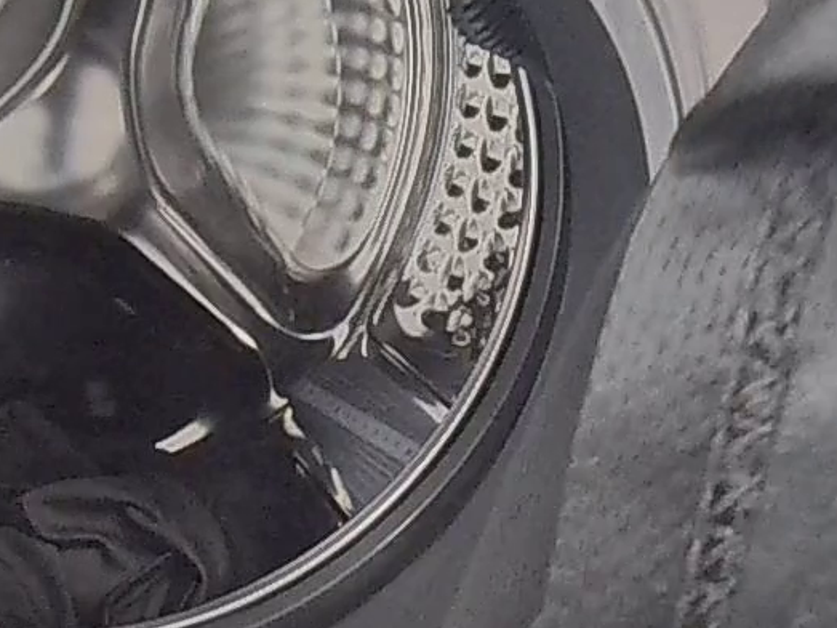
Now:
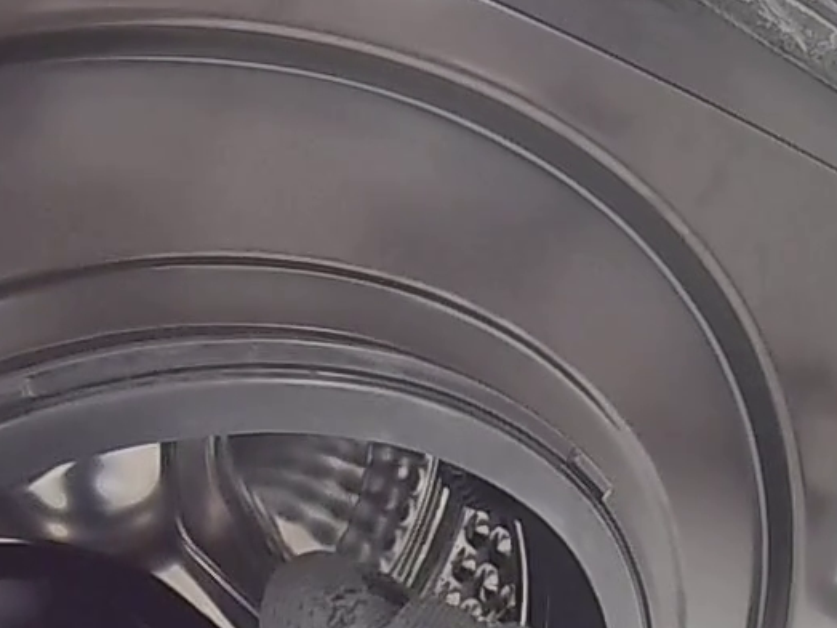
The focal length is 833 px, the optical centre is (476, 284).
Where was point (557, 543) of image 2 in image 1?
[596, 38]
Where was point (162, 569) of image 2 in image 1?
[137, 237]
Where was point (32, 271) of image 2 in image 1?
out of view
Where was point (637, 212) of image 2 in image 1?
out of view
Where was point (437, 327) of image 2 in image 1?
out of view
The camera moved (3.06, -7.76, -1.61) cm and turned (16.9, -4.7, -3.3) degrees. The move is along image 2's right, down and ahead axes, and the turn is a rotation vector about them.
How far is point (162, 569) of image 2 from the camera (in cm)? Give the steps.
Same point in image 1: (137, 237)
Lens distortion: too large to triangulate
Estimated depth ≈ 48.0 cm
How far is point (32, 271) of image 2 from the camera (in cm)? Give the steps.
Same point in image 1: out of view, so can't triangulate
Estimated depth ≈ 16.0 cm
